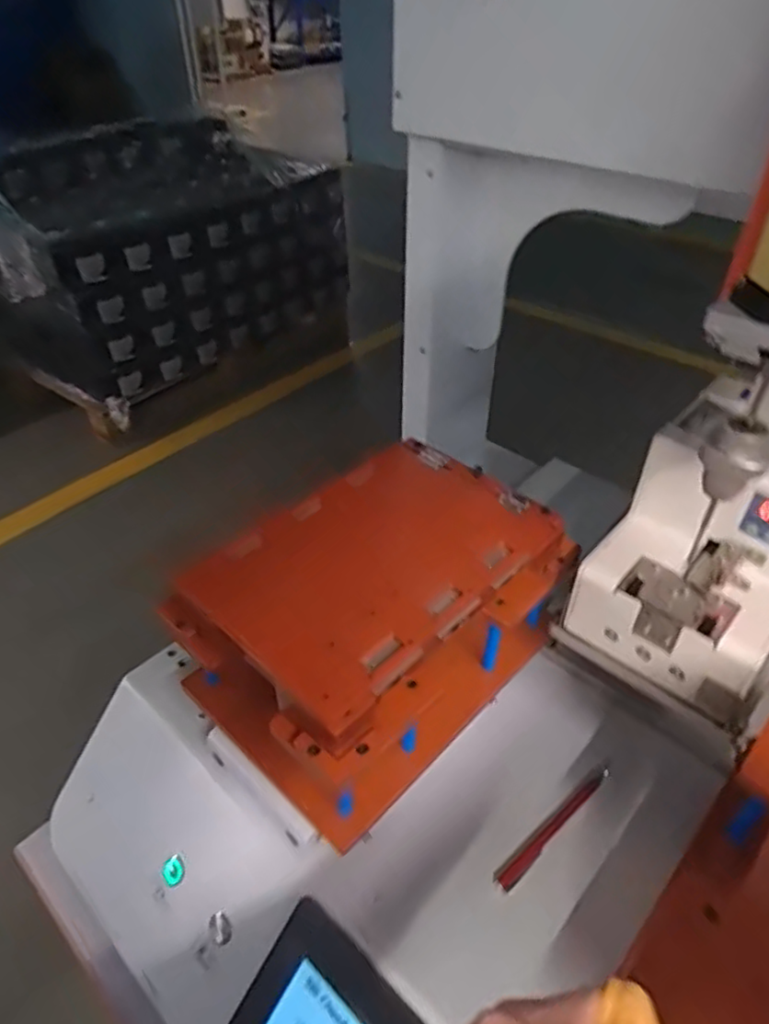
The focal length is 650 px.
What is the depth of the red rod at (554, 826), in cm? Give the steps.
Edges: (605, 768), (498, 887)
Real size ≈ 12.2 cm
Apparent size = sqrt((605 - 498)^2 + (887 - 768)^2) = 160 px
Depth = focal length * real size / apparent size = 650 * 12.2 / 160 = 49.6 cm
